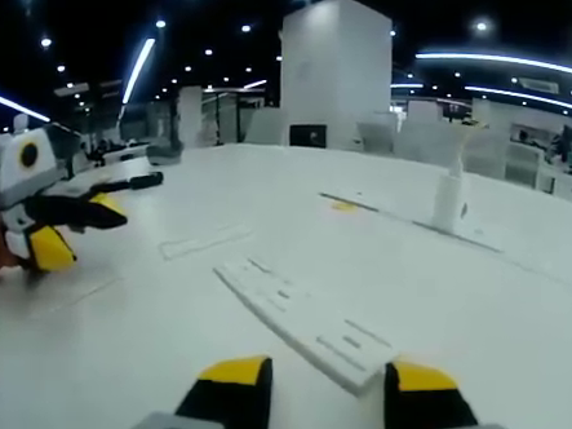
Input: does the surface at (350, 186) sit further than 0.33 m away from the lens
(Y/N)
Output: Y
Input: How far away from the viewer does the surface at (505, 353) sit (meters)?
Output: 0.10
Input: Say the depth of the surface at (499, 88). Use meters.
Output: 3.60
